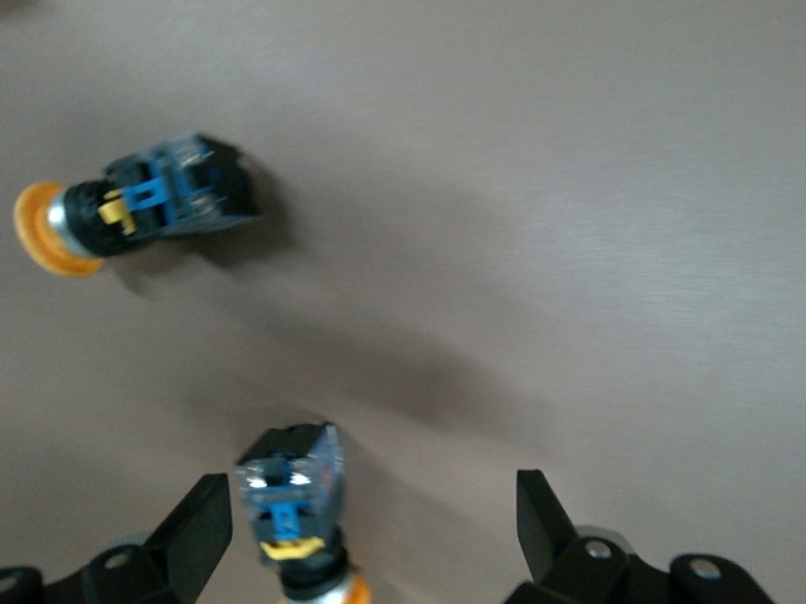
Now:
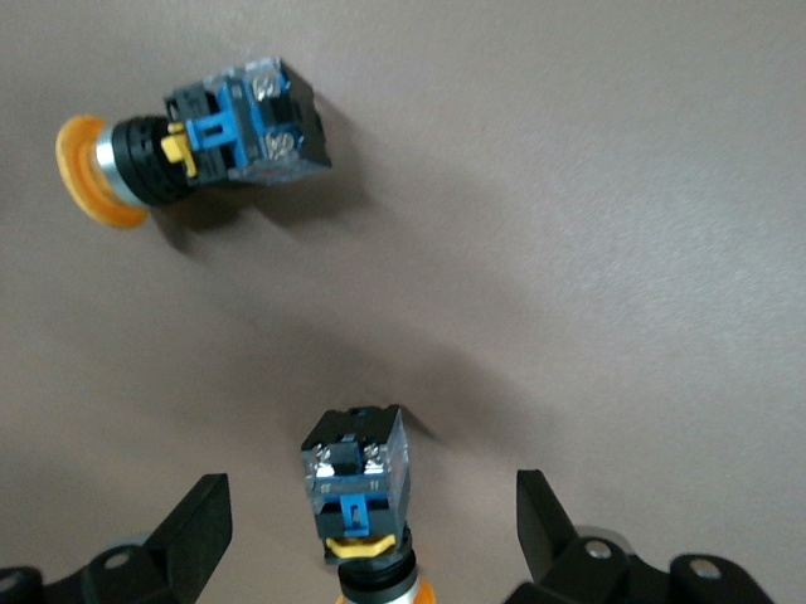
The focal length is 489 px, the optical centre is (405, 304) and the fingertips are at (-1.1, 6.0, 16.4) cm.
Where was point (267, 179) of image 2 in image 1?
[199, 230]
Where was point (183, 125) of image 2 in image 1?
[119, 191]
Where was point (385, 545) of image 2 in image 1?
[315, 547]
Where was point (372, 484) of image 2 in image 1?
[298, 493]
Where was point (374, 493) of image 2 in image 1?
[301, 502]
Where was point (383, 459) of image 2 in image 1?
[308, 472]
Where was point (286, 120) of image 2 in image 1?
[207, 183]
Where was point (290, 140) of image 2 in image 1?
[212, 200]
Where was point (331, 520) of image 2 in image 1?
[264, 526]
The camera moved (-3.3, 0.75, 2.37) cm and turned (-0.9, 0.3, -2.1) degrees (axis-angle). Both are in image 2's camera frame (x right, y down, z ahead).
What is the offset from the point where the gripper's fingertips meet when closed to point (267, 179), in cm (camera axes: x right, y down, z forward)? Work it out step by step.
Match in image 1: (199, 230)
Lens distortion: small
Corrected for the turn = (199, 230) rotated by (0.9, -0.3, 2.1) degrees = (198, 214)
Shift in x = 198 - 267 = -69 px
Pixels from centre = 198 - 405 = -207 px
Depth = (focal length · move right - pixels from centre · move ahead) / shift = (489 · (-3.3) - (-207) · 2.37) / (-69) = (-1613.7 - (-490.59)) / (-69) = -1123.11 / (-69) = 16.3 cm
Right of the camera = (x - centre x) · depth / focal length = (267 - 405) · 16.3 / 489 = -4.6 cm
Down from the camera = (y - centre y) · depth / focal length = (179 - 304) · 16.3 / 489 = -4.2 cm
Offset = (right, down, depth) - fingertips = (-4.6, -4.2, 16.3) - (-1.1, 6.0, 16.4) = (-3.5, -10.2, -0.1) cm
If I closed now, would that point be between the fingertips? no
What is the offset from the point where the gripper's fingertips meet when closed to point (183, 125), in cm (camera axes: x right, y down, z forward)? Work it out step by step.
Match in image 1: (119, 191)
Lens distortion: small
Corrected for the turn = (119, 191) rotated by (0.9, -0.3, 2.1) degrees = (119, 172)
Shift in x = 119 - 183 = -64 px
Pixels from centre = 119 - 405 = -286 px
Depth = (focal length · move right - pixels from centre · move ahead) / shift = (489 · (-3.3) - (-286) · 2.37) / (-64) = (-1613.7 - (-677.82)) / (-64) = -935.88 / (-64) = 14.6 cm
Right of the camera = (x - centre x) · depth / focal length = (183 - 405) · 14.6 / 489 = -6.6 cm
Down from the camera = (y - centre y) · depth / focal length = (125 - 304) · 14.6 / 489 = -5.3 cm
Offset = (right, down, depth) - fingertips = (-6.6, -5.3, 14.6) - (-1.1, 6.0, 16.4) = (-5.5, -11.3, -1.8) cm
If I closed now, would that point be between the fingertips? no
